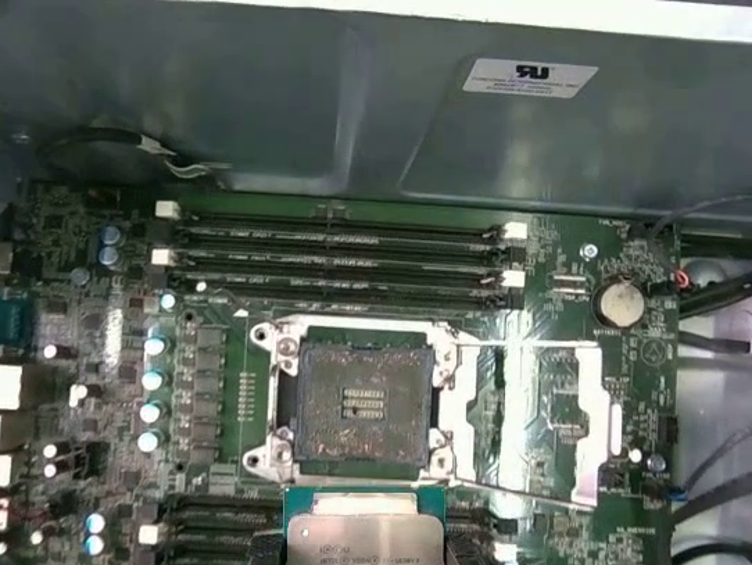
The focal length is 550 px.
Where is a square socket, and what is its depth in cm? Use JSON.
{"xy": [361, 401], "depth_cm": 24.3}
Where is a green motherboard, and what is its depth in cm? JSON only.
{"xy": [99, 349], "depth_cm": 24.2}
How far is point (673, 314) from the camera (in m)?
0.251
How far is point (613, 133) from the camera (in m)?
0.167
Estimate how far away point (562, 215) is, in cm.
25.0
